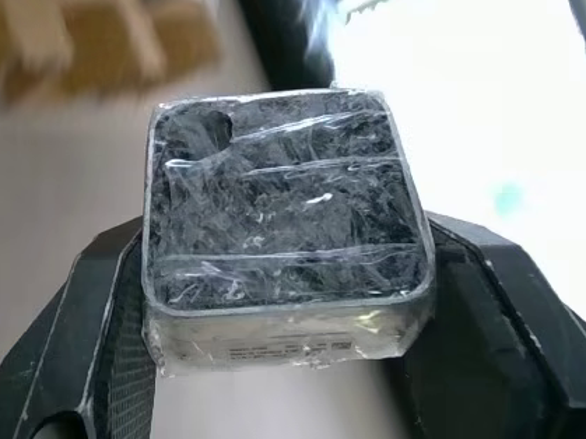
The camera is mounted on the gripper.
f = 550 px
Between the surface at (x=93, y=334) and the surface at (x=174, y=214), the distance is 0.024m.
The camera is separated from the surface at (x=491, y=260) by 0.075m.
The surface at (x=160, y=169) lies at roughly 0.085m from the camera.
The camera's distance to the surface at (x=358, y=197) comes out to 0.084m.
